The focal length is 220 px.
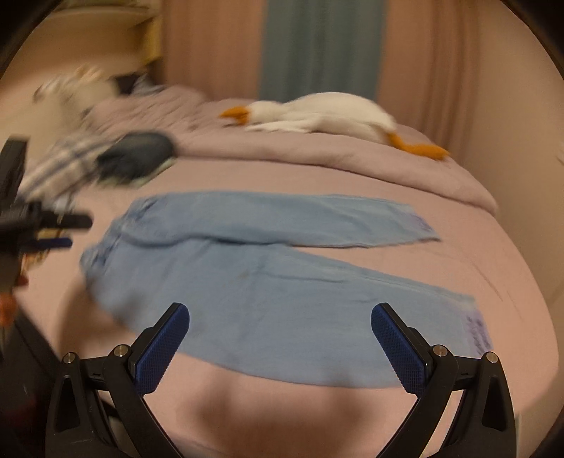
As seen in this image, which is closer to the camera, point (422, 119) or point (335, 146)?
point (335, 146)

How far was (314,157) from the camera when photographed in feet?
1.720

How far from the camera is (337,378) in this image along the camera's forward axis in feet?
0.532

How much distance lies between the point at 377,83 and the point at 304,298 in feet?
4.196

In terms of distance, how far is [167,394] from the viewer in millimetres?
135

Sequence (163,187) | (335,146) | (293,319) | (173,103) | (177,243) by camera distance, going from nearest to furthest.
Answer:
(293,319), (177,243), (163,187), (335,146), (173,103)

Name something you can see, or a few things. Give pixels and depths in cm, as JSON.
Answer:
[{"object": "white plush goose", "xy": [317, 113], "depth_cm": 60.7}]

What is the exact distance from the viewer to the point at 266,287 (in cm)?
23.8

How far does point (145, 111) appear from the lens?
0.703 m

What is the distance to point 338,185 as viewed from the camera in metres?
0.453

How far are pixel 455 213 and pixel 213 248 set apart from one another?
535 millimetres

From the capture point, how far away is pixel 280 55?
2.962ft

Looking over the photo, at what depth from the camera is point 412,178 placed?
486 millimetres

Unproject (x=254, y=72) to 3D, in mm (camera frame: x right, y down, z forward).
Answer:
(-166, -997, 1004)

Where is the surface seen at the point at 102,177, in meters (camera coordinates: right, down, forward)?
(-0.497, -0.175, 0.433)

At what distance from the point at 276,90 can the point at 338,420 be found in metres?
1.378

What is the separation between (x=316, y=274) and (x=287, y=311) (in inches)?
2.54

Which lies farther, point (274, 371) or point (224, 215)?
point (224, 215)
